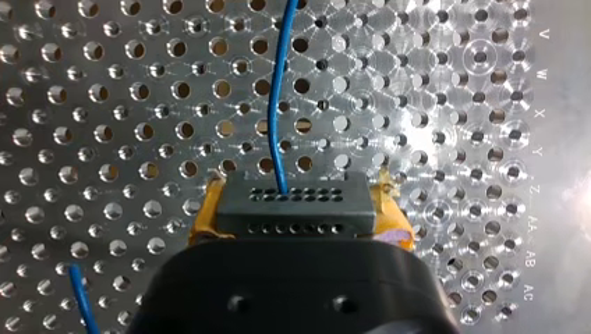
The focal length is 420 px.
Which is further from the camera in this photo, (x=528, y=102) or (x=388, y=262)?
(x=528, y=102)

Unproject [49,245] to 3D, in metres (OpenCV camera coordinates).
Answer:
(-0.128, 0.038, 0.219)

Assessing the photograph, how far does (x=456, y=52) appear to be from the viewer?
0.211m

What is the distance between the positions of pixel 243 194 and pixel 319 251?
0.040 meters

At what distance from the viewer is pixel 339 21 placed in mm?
206

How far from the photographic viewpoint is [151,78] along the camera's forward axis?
0.207m

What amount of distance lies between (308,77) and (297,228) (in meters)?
0.118

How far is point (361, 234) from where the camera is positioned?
111 millimetres

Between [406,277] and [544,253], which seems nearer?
[406,277]

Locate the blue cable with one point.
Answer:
[275,105]

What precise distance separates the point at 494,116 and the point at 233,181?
160 mm

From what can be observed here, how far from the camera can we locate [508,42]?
8.33 inches

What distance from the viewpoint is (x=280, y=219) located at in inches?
4.26

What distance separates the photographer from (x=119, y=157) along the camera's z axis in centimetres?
21.3

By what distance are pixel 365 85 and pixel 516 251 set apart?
12.4cm

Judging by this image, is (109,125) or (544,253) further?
(544,253)

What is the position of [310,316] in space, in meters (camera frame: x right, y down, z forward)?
(0.003, 0.024, 0.069)

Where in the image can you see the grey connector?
(292, 201)

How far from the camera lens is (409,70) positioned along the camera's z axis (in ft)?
0.695
